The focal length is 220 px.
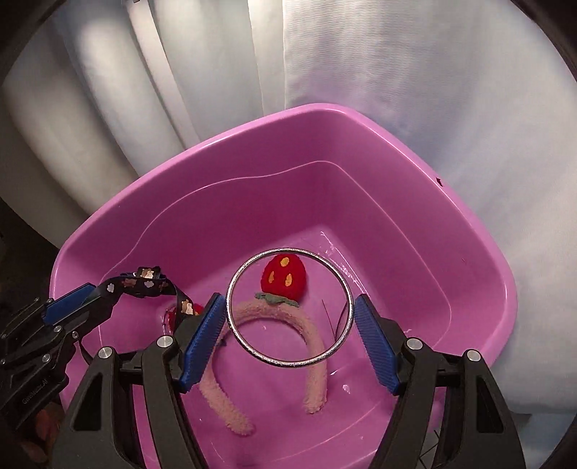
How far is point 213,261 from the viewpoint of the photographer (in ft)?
0.951

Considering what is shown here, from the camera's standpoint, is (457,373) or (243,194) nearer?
(457,373)

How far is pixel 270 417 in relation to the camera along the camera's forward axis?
0.210 meters

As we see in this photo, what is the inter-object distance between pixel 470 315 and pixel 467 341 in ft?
0.089

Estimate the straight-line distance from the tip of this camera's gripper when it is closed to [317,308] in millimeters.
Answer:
158

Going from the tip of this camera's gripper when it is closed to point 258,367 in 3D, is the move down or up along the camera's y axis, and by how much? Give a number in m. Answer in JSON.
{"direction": "down", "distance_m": 0.116}

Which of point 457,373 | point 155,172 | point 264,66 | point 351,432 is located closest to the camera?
point 457,373

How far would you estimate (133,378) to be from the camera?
56 mm

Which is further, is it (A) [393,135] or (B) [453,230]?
(A) [393,135]

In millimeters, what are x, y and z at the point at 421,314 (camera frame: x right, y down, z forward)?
(134, 70, 190)

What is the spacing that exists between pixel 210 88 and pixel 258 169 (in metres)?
0.202

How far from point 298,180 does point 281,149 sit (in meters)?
0.050

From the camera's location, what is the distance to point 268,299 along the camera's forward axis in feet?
0.832

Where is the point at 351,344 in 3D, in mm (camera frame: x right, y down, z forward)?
(77, 124, 251)

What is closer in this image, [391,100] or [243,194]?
[391,100]

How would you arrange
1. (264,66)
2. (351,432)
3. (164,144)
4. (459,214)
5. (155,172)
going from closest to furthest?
1. (351,432)
2. (459,214)
3. (155,172)
4. (264,66)
5. (164,144)

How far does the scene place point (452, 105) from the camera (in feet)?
0.367

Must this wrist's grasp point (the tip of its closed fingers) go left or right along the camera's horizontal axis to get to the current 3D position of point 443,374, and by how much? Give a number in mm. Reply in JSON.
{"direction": "right", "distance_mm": 55}

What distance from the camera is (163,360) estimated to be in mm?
61

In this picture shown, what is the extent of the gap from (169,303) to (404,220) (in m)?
0.328

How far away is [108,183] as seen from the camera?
0.320 metres

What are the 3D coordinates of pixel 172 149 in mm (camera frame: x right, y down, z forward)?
(-212, -174, 335)

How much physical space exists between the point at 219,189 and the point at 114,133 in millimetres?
233

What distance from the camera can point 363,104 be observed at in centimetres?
16.2

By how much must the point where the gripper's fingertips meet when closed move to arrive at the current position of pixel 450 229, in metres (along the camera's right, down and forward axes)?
(0.118, -0.048, 0.003)

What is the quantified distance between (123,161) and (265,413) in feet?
1.641

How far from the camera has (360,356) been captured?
9.42 inches
